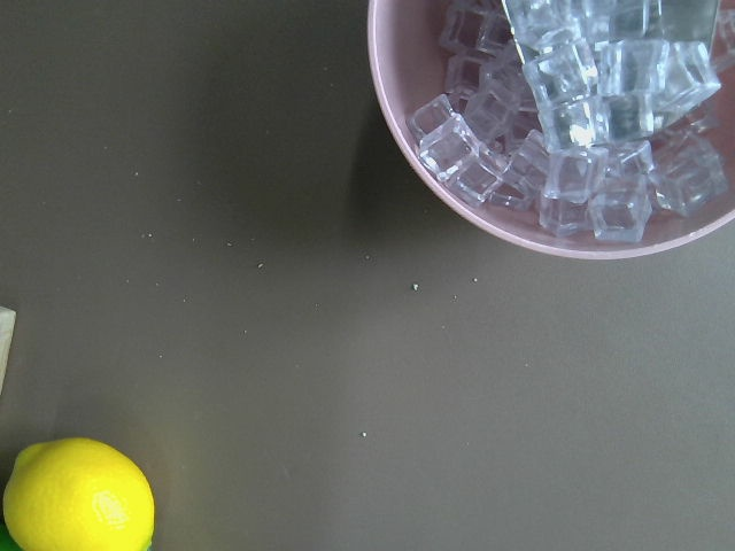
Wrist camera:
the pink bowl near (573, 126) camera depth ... 244 mm
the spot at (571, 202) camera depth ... 256 mm
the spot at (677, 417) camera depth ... 329 mm
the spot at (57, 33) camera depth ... 336 mm
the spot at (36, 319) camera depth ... 347 mm
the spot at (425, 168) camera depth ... 256 mm
